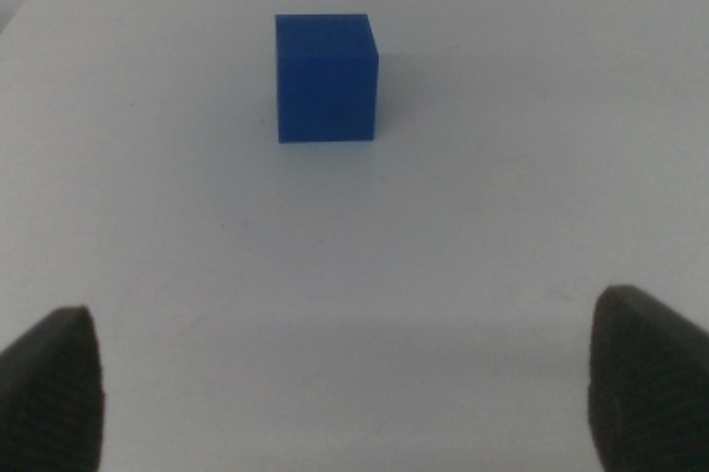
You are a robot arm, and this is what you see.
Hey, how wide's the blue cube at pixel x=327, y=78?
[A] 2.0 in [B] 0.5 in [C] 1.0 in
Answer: A
